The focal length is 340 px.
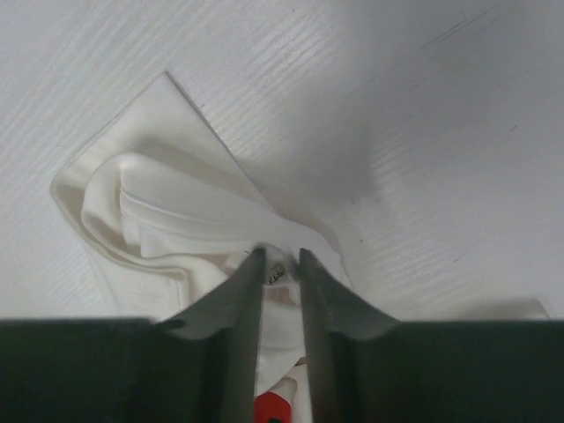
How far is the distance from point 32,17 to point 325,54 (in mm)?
134

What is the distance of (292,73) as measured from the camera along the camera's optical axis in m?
0.15

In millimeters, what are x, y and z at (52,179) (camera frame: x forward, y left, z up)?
(193, 131, 21)

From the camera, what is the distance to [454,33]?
137mm

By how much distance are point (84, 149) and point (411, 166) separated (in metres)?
0.17

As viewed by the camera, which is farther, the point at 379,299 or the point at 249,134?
the point at 379,299

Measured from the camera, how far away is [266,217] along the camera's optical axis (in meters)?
0.16

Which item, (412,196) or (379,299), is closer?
(412,196)

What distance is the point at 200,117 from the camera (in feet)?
0.54

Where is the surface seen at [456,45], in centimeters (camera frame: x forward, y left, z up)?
(13.8, -7.0, 7.0)

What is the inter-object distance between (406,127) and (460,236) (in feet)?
0.21

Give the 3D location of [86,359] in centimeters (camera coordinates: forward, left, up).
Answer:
(3.3, 1.9, -1.4)

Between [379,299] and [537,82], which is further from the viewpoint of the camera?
[379,299]

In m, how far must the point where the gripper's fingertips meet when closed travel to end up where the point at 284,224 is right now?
0.02

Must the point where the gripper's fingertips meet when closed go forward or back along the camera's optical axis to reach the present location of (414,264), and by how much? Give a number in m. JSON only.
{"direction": "forward", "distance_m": 0.037}

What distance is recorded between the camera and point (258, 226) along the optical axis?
16.3 centimetres

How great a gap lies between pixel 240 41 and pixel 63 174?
12.4 centimetres

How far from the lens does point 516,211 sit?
0.17 metres

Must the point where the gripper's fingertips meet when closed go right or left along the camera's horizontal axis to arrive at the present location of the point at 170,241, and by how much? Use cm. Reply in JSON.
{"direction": "left", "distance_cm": 5.3}

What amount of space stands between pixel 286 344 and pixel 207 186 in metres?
0.09

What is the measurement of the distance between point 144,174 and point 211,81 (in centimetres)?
5.3

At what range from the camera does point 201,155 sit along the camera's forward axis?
174 millimetres

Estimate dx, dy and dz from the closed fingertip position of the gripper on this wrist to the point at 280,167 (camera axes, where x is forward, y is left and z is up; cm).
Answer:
(2.2, 0.0, 4.2)

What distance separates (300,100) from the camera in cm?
15.6

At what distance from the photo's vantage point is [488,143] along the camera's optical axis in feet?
0.50
